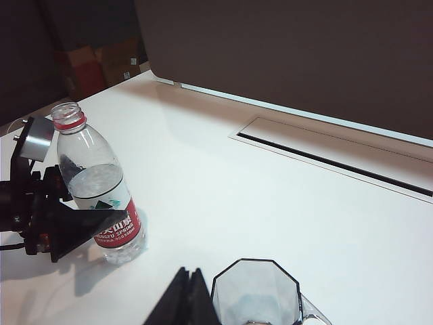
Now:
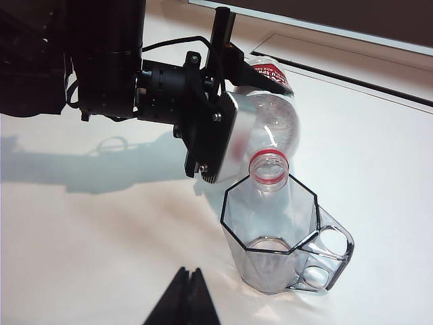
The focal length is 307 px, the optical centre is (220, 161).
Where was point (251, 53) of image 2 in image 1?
[237, 134]
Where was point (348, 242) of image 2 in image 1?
out of view
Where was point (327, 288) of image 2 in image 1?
out of view
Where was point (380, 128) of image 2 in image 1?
[357, 208]
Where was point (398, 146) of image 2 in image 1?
[374, 226]
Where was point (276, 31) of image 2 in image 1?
[260, 115]
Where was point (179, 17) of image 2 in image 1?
[173, 100]
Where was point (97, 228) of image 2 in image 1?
[85, 313]
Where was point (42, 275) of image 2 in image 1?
out of view
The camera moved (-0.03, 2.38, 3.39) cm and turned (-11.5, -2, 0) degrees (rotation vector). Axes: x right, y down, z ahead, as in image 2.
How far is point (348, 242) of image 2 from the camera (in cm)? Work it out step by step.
In image 1: out of view, so can't triangulate
Depth ≈ 23.8 cm
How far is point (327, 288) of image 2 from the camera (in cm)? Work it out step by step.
In image 1: out of view, so can't triangulate
Depth ≈ 29.1 cm
